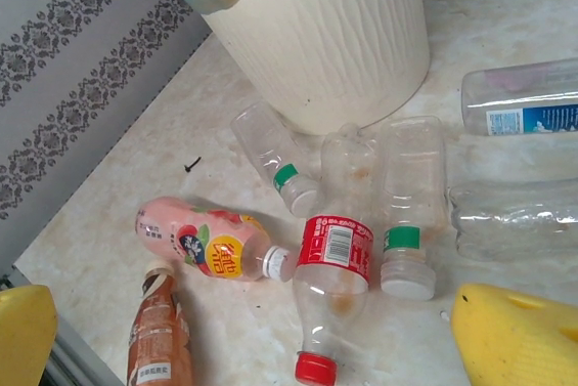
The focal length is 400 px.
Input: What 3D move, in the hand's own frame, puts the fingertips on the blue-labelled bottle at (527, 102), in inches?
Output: Move the gripper 9.5 inches to the right, 1.6 inches down and 10.3 inches forward.
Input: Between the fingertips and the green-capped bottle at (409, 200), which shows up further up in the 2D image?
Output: The green-capped bottle at (409, 200) is further up in the 2D image.
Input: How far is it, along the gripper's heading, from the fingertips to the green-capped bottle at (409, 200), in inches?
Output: Around 9.0 inches forward.
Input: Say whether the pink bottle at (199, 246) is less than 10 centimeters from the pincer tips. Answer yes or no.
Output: No.
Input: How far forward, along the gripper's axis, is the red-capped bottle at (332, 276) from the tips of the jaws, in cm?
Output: About 17.7 centimeters.
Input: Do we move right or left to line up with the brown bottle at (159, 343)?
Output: That's left.
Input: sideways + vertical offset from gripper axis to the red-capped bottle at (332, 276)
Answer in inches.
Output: The sideways and vertical offset from the gripper's axis to the red-capped bottle at (332, 276) is 2.6 inches to the right and 6.1 inches down.
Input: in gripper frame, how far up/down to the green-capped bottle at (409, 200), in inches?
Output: The up/down offset of the green-capped bottle at (409, 200) from the tool axis, in gripper coordinates, is 4.6 inches down.
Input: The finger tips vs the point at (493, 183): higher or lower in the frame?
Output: In the frame, the finger tips appear lower than the point at (493, 183).
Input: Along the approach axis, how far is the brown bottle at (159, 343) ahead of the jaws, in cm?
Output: About 17.7 centimeters.
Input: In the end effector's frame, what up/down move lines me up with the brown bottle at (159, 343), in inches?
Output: The up/down move of the end effector in its own frame that lines it up with the brown bottle at (159, 343) is 9.2 inches down.
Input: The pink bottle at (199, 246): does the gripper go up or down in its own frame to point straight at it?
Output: To aim directly at the pink bottle at (199, 246), the end effector must shift, in its own frame, down.
